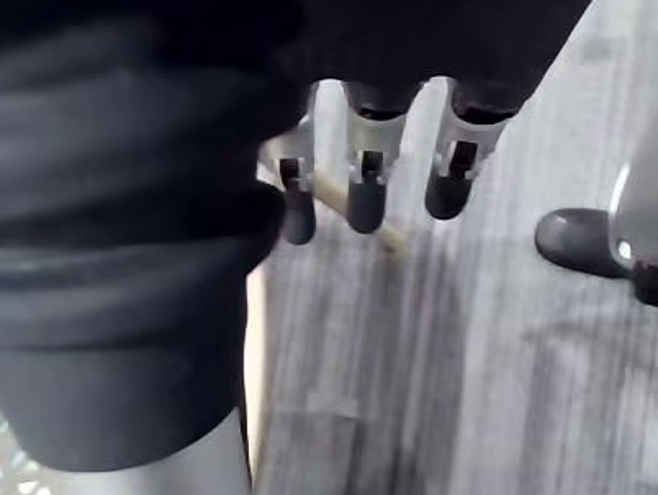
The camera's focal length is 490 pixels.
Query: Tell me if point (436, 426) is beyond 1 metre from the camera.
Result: No
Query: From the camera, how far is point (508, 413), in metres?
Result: About 0.568 metres
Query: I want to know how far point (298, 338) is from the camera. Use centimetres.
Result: About 69.3 centimetres
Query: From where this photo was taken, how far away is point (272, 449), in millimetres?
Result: About 679 millimetres
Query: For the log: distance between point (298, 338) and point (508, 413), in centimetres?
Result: About 29.1 centimetres
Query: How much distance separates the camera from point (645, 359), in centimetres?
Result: About 52.5 centimetres
